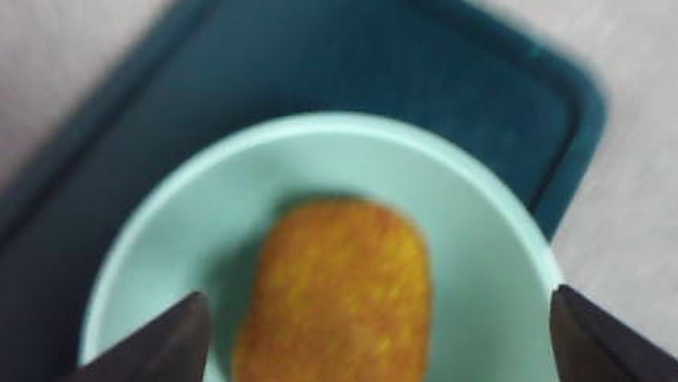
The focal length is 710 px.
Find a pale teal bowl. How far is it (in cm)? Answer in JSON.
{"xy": [497, 279], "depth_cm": 21.1}
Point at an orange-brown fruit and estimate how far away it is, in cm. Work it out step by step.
Position in the image: (335, 324)
Opposite edges: (251, 300), (428, 348)
Apparent span = sqrt((428 - 251)**2 + (348 - 300)**2) = 183 px
Physical span ~ 5.2 cm
Distance from the camera = focal length * physical span / apparent span = 710 * 5.2 / 183 = 20.2 cm
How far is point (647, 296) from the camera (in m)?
0.259
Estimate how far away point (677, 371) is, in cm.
9.1
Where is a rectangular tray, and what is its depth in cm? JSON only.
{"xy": [309, 27], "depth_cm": 27.9}
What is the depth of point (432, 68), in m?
0.279
